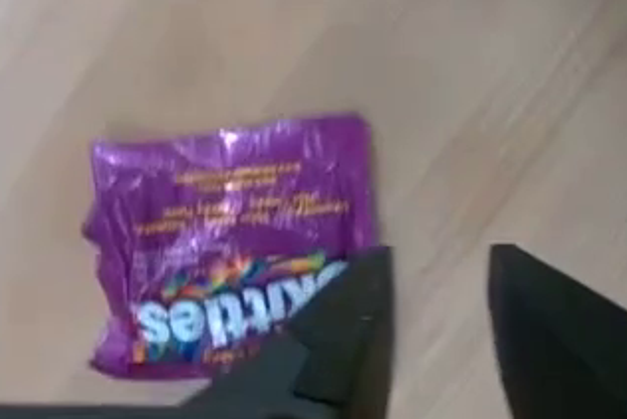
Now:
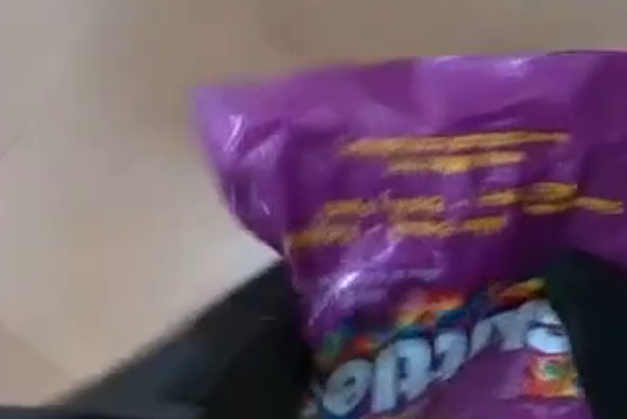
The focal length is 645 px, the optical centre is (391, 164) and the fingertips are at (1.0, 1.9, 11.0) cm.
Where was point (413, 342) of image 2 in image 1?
[228, 295]
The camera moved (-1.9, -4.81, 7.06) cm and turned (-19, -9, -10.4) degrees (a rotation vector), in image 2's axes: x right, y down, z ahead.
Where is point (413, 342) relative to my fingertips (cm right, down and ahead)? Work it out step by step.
Match in image 1: (228, 295)
Lens distortion: small
Corrected for the turn = (228, 295) rotated by (19, 9, 10.4) degrees = (332, 57)
Parallax in y = 57 - 342 = -285 px
Pixels from centre = 57 - 164 = -107 px
Depth = (focal length * move down - pixels from centre * move ahead) / parallax = (645 * (-4.81) - (-107) * 7.06) / (-285) = (-3102.45 - (-755.42)) / (-285) = -2347.03 / (-285) = 8.2 cm
Right of the camera = (x - centre x) * depth / focal length = (413 - 391) * 8.2 / 645 = 0.3 cm
Down from the camera = (y - centre y) * depth / focal length = (342 - 164) * 8.2 / 645 = 2.3 cm
From the fingertips = (right, down, depth) - fingertips = (0.3, 2.3, 8.2) - (1.0, 1.9, 11.0) = (-0.7, 0.4, -2.8) cm
Would the fingertips close on that exact spot? maybe
